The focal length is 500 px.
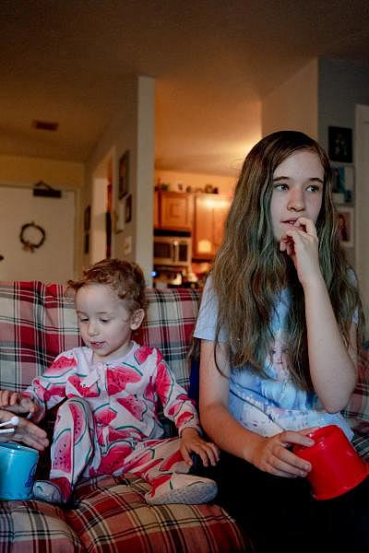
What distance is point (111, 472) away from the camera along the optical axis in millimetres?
1219

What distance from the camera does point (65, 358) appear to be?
132cm

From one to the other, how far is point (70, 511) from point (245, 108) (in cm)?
422

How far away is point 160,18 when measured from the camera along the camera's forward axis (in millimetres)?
3072

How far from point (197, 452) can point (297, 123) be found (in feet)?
10.7

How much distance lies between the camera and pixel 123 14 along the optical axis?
302cm

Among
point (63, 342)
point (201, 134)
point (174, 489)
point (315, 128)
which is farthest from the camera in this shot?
point (201, 134)

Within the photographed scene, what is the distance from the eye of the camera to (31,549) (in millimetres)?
809

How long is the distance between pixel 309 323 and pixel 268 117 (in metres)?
3.74

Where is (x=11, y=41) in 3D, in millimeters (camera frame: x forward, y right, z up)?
(3398, -1171, 1590)

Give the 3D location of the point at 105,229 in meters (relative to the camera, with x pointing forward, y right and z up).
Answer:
(5.69, -0.89, 0.53)

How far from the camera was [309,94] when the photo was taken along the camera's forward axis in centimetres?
366

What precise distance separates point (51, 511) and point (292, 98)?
3643 millimetres

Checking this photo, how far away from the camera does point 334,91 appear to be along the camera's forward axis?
362 cm

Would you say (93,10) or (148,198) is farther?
(148,198)

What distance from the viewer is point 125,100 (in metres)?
4.35

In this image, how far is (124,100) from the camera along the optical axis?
437cm

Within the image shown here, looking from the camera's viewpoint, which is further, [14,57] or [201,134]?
[201,134]

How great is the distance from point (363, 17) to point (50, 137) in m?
3.56

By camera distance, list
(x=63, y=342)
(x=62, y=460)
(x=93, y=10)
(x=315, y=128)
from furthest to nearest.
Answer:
(x=315, y=128) > (x=93, y=10) > (x=63, y=342) > (x=62, y=460)

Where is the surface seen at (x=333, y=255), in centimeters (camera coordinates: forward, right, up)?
(115, 34, 5)

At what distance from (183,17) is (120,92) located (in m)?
1.32

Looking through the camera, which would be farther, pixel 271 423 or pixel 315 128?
pixel 315 128
